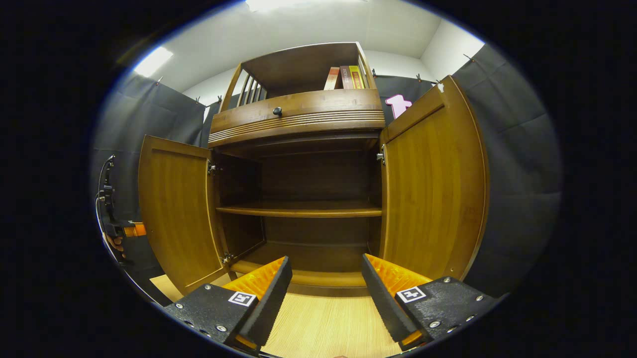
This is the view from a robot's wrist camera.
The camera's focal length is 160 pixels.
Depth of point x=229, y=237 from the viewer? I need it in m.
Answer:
Roughly 0.570 meters
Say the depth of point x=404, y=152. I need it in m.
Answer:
Roughly 0.278 meters
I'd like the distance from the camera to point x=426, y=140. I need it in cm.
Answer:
Roughly 19.3 centimeters
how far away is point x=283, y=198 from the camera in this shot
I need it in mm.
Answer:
Roughly 854 millimeters
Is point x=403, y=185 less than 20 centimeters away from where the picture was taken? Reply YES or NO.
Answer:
NO
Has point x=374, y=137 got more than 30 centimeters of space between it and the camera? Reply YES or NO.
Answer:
YES
